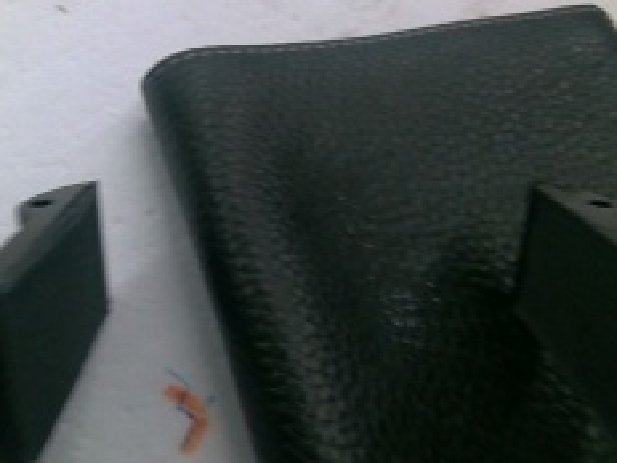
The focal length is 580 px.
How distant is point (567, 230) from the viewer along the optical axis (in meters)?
0.09

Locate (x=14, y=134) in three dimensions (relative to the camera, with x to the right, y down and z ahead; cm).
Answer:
(-5.8, -1.9, 10.8)

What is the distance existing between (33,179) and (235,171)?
0.136 ft

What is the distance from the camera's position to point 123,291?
3.97 inches

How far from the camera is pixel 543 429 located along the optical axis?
0.307 ft

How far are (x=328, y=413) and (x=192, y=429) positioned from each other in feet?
0.08

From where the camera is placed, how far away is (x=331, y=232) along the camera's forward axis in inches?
3.81

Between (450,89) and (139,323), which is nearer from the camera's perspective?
(139,323)

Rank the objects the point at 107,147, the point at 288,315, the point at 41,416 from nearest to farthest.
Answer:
the point at 41,416, the point at 288,315, the point at 107,147

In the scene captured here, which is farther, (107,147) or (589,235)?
(107,147)

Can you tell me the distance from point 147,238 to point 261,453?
0.04 meters

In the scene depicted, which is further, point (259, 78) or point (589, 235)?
point (259, 78)

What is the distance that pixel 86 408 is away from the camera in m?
0.09

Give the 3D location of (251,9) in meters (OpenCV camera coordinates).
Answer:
(-0.014, -0.055, 0.139)

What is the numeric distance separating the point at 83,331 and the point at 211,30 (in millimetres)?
82

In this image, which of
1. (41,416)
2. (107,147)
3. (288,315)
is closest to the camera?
(41,416)

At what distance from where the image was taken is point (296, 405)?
0.08 meters

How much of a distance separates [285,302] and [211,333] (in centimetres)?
2.1

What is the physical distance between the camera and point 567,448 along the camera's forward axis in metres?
0.09

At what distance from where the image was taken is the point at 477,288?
0.330ft

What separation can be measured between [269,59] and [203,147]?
23 mm

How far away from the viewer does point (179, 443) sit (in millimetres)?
93

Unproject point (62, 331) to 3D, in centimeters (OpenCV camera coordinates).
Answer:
(-3.2, 1.3, 7.3)
